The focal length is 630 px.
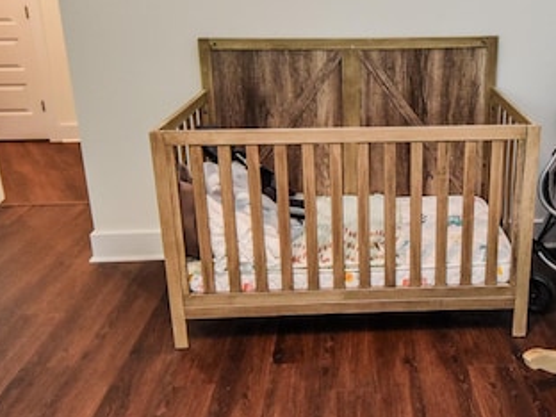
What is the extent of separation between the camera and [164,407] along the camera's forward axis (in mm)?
2332

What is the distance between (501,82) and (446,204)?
96cm

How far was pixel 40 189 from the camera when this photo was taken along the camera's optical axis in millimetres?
4495

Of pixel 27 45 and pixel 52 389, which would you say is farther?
pixel 27 45

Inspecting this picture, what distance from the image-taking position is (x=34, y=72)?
215 inches

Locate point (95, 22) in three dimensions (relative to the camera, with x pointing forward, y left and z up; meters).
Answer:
(3.00, 0.82, 0.86)

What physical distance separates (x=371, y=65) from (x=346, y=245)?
0.89 m

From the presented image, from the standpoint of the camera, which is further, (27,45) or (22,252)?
(27,45)

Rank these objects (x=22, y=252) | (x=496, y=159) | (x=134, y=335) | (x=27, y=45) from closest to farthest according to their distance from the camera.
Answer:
(x=496, y=159) → (x=134, y=335) → (x=22, y=252) → (x=27, y=45)

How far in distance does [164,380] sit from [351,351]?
70 centimetres

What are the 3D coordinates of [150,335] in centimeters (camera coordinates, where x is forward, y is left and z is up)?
(275, 50, -51)

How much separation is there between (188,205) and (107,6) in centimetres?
110

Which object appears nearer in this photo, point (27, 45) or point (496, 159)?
point (496, 159)

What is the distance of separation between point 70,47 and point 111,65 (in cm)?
20

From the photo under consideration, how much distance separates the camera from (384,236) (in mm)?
2517

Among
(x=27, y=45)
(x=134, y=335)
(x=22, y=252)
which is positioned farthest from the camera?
(x=27, y=45)

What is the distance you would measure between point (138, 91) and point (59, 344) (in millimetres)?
1166

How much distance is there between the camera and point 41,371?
8.53 ft

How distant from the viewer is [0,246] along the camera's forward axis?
3685 millimetres

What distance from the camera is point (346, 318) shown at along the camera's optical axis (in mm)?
2745

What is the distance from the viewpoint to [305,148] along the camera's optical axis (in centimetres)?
227

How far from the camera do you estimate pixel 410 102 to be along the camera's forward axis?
2965 millimetres

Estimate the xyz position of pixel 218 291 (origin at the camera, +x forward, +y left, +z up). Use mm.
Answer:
(2562, 217, -317)
